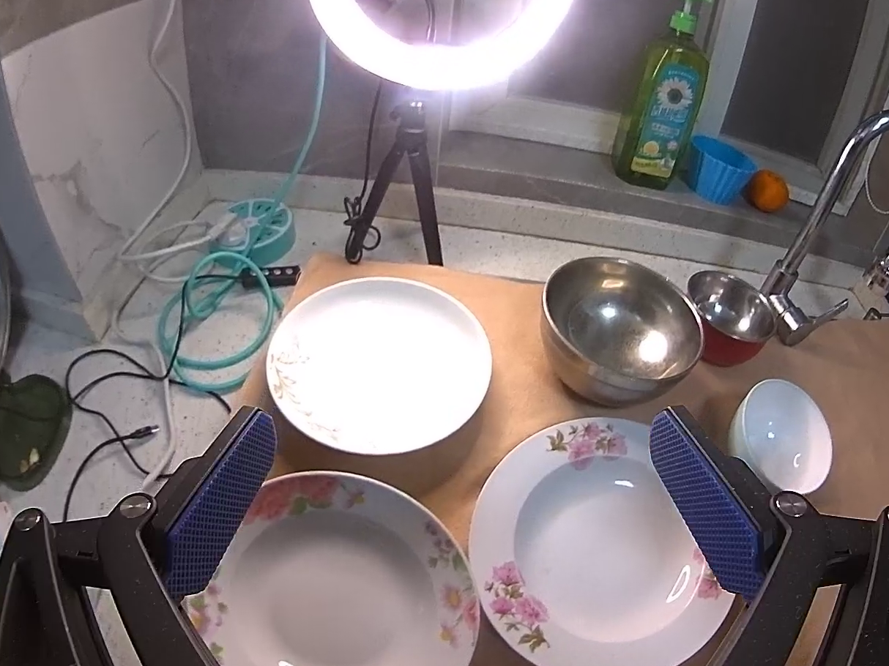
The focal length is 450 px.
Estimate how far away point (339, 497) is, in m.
0.252
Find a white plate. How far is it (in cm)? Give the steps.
Position in the image: (381, 364)
Endpoints: (266, 365), (491, 365)
Size in pixels = 491 − 266 = 225 px
Actual size ≈ 17.6 cm
Depth = focal length × actual size ÷ size in pixels = 450 × 17.6 ÷ 225 = 35.2 cm
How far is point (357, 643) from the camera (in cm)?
19.7
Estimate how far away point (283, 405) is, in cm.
29.5
